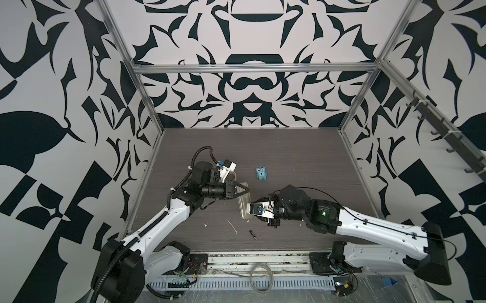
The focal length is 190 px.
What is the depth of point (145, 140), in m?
1.11
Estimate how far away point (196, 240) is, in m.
0.82
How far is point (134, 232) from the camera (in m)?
0.45
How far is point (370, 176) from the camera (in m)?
1.03
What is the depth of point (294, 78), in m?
1.01
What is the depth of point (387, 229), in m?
0.46
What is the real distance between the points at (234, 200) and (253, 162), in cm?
39.8
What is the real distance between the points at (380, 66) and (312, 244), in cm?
87.7
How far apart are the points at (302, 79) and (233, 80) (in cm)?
36.4
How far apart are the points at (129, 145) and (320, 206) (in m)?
0.90
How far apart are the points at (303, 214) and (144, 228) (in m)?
0.40
